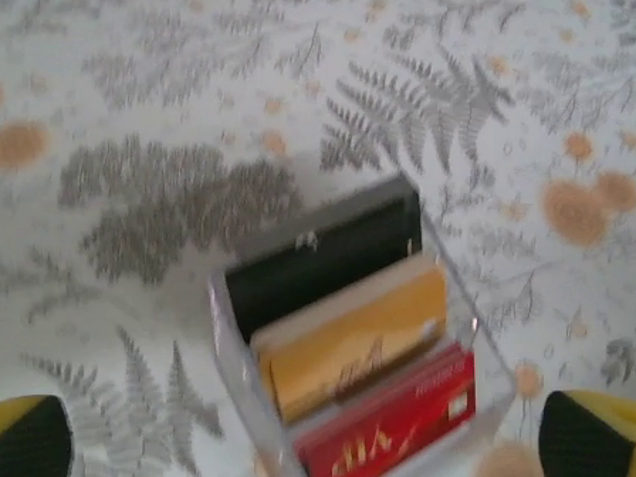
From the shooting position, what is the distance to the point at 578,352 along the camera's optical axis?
12.26 inches

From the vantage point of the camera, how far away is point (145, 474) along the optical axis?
23.8 centimetres

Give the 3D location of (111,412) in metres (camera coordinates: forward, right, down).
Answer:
(0.246, -0.093, 0.078)

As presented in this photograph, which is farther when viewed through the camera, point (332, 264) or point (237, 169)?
point (237, 169)

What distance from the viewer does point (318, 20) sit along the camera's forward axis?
0.381 metres

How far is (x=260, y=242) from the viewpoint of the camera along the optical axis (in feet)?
0.709

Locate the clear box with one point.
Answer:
(345,359)

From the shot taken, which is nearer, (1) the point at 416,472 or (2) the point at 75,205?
(1) the point at 416,472

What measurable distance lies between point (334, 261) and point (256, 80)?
0.167 metres

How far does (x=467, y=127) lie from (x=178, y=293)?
0.713 ft

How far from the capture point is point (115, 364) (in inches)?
10.02

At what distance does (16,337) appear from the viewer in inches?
9.82

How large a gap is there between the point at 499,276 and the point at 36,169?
0.263m

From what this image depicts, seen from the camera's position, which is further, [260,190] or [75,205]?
[260,190]

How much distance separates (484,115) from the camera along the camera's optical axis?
0.375 meters

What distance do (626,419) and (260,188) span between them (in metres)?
0.251

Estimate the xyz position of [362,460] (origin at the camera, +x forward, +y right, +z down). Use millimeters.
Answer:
(229, 18, 90)

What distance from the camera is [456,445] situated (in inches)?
10.62
